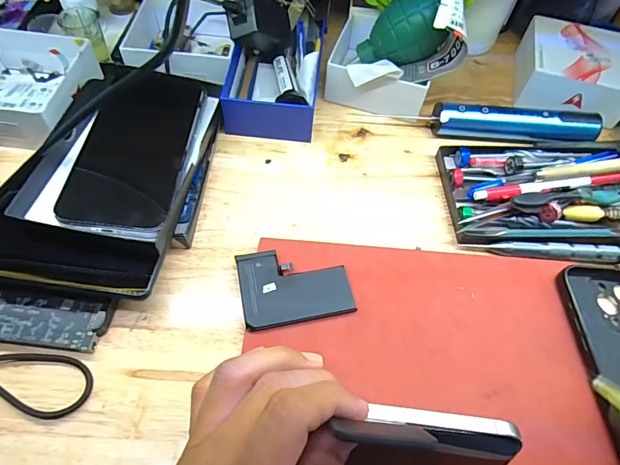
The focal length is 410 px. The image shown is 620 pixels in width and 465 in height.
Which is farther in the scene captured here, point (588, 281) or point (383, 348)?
point (588, 281)

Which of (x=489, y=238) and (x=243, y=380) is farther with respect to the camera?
(x=489, y=238)

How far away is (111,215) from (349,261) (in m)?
0.171

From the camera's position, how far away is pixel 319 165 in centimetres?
37.3

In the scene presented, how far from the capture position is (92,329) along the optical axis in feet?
0.886

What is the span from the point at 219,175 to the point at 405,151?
17.4cm

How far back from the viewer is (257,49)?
435mm

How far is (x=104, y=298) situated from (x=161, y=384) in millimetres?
69

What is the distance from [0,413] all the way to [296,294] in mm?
194

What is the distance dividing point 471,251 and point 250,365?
0.216m

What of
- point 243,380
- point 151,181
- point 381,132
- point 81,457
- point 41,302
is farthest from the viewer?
point 381,132

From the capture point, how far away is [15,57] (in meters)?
0.405

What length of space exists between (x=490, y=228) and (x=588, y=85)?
190 millimetres

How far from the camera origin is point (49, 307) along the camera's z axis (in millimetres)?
278

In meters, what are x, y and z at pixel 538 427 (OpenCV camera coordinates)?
(0.144, 0.123, 0.259)

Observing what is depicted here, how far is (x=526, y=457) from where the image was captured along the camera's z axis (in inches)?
9.79

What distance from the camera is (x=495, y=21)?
451 mm

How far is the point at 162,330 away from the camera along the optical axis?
11.09 inches

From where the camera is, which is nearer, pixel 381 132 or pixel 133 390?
pixel 133 390

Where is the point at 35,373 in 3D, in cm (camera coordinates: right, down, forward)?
(-17.5, 9.0, 26.3)

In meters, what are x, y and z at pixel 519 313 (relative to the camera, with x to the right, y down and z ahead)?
(0.151, 0.059, 0.297)

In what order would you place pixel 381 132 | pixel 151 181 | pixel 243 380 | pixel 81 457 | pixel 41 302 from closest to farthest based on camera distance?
1. pixel 243 380
2. pixel 81 457
3. pixel 41 302
4. pixel 151 181
5. pixel 381 132

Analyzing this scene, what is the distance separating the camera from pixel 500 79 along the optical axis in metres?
0.456
